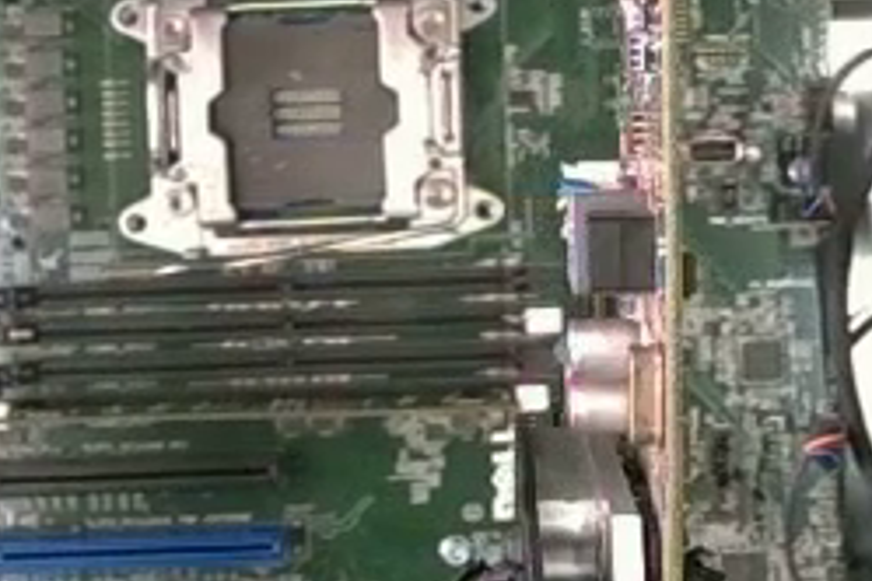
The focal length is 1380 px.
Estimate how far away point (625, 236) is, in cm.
14.7
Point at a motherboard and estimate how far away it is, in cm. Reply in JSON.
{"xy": [180, 166], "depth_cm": 37.1}
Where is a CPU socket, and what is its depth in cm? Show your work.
Location: (306, 89)
Opposite edges: (150, 119), (461, 104)
Size in pixels = √((461 - 150)² + (119 - 104)²) = 311 px
Physical size ≈ 8.4 cm
Depth = focal length · physical size / size in pixels = 1380 · 8.4 / 311 = 37.3 cm
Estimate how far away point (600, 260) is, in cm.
14.8
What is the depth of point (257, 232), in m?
0.37
